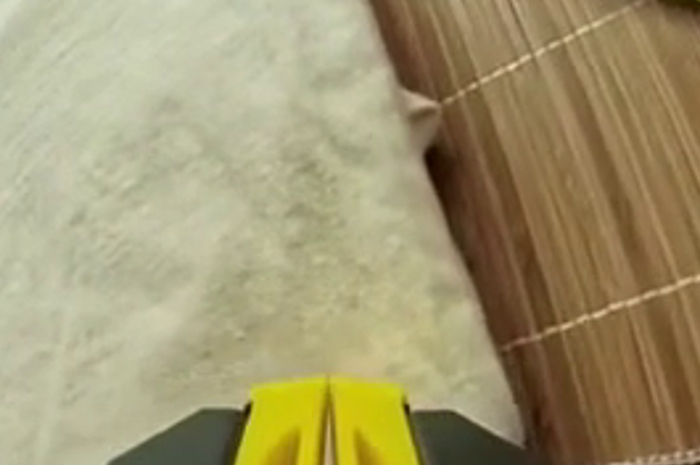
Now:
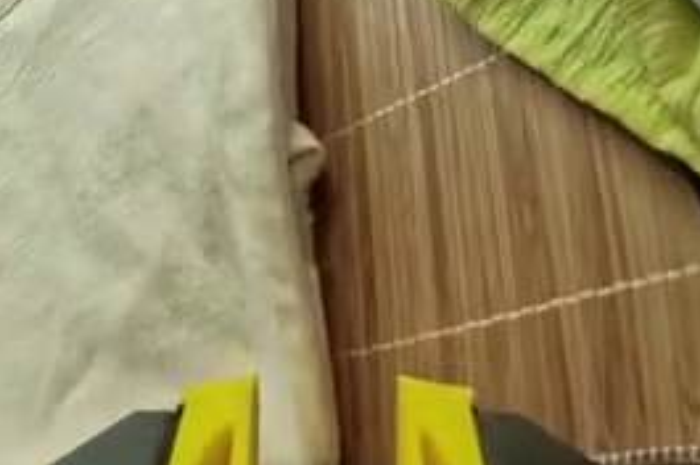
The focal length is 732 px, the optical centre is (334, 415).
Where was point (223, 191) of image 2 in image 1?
[322, 164]
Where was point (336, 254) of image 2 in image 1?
[474, 230]
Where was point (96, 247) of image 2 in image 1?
[107, 273]
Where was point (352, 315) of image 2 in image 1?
[511, 296]
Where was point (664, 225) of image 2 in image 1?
out of view
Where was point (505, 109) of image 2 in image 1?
[671, 51]
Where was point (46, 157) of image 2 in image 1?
[13, 188]
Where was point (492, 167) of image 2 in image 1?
[672, 111]
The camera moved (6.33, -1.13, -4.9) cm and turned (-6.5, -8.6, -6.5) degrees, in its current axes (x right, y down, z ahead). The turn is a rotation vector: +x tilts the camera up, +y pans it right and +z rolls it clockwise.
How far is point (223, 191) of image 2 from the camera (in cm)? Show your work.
Same point in image 1: (322, 164)
Lens distortion: small
Corrected for the turn = (322, 164) rotated by (6.5, 8.6, 6.5) degrees = (470, 70)
Disparity in x = 470 - 223 = 247 px
Pixels from centre = 470 - 334 = 136 px
Depth = (focal length * move right - pixels from centre * move ahead) / disparity = (732 * 6.33 - 136 * (-4.9)) / 247 = (4633.56 - (-666.4)) / 247 = 5299.96 / 247 = 21.5 cm
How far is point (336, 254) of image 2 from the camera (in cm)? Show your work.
Same point in image 1: (474, 230)
Lens distortion: small
Corrected for the turn = (474, 230) rotated by (6.5, 8.6, 6.5) degrees = (627, 153)
Disparity in x = 627 - 336 = 291 px
Pixels from centre = 627 - 334 = 293 px
Depth = (focal length * move right - pixels from centre * move ahead) / disparity = (732 * 6.33 - 293 * (-4.9)) / 291 = (4633.56 - (-1435.7)) / 291 = 6069.26 / 291 = 20.9 cm
